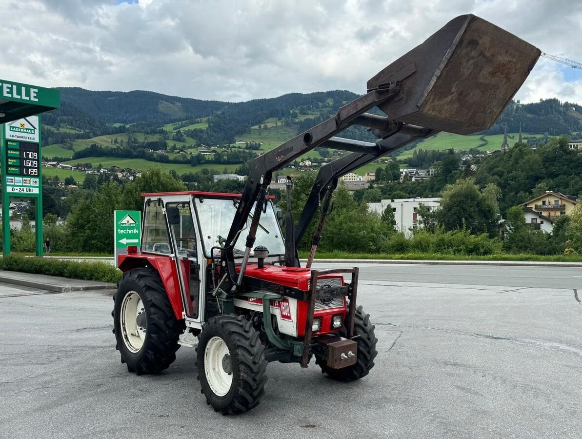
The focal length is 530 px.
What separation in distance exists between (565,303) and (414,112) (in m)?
9.73

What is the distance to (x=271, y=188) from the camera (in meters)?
6.24

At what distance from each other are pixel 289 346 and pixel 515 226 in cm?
6353

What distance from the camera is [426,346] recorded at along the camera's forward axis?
830 cm

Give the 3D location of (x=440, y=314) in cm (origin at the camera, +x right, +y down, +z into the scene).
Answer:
(311, 199, 1105)

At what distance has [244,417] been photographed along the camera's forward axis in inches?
205

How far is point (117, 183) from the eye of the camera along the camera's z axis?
184 feet

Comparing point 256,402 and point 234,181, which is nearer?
point 256,402

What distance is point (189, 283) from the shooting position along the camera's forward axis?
638 centimetres

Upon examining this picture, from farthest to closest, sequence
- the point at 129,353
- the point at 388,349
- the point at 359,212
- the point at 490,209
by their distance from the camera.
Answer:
the point at 490,209, the point at 359,212, the point at 388,349, the point at 129,353

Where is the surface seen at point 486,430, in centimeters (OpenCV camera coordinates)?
(181, 196, 490)

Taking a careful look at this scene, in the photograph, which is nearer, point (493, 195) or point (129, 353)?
point (129, 353)

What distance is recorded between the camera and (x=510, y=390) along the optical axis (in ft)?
20.0

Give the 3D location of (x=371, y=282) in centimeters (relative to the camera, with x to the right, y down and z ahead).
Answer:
(262, 205, 1734)

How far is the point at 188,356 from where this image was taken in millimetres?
7531

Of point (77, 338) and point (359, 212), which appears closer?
point (77, 338)

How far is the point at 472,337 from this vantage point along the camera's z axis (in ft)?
29.1

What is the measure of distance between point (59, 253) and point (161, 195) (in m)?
44.6

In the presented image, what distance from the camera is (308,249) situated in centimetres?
3728

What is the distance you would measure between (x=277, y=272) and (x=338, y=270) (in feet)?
2.19

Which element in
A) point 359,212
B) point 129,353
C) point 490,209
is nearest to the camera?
point 129,353

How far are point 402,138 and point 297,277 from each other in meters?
1.89

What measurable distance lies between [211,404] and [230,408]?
0.30 m
